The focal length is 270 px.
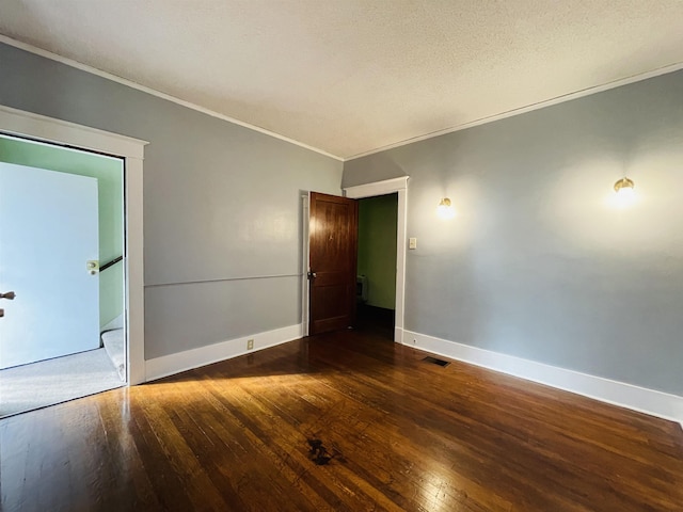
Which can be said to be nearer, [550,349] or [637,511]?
[637,511]

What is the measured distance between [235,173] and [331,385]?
8.18ft

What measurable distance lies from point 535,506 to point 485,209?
2.48m

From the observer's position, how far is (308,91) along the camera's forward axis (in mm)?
2488

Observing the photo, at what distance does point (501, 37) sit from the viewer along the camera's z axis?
5.92 feet

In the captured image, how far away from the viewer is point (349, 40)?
6.06 feet

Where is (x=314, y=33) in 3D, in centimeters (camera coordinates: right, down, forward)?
(-18, -147, 180)

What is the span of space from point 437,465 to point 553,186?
2582mm

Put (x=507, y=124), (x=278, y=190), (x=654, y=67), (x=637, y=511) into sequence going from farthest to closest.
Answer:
(x=278, y=190)
(x=507, y=124)
(x=654, y=67)
(x=637, y=511)

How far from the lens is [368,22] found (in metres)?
1.70

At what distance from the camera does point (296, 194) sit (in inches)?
148

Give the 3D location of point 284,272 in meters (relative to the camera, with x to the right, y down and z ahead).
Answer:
(-0.77, 0.22, 3.68)

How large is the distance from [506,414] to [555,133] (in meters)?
2.54

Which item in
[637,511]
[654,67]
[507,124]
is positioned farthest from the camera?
[507,124]

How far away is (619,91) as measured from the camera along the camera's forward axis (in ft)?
7.42

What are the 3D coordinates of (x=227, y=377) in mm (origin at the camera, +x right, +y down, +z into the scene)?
(-1118, 1191, 2674)

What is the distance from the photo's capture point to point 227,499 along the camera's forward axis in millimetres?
1374

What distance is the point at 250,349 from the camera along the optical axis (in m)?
3.30

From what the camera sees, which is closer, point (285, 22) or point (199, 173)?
point (285, 22)

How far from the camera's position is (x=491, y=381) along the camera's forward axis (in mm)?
2676

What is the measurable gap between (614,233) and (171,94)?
4.17 metres

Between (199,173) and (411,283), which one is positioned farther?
(411,283)

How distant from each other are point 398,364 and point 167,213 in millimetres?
2858
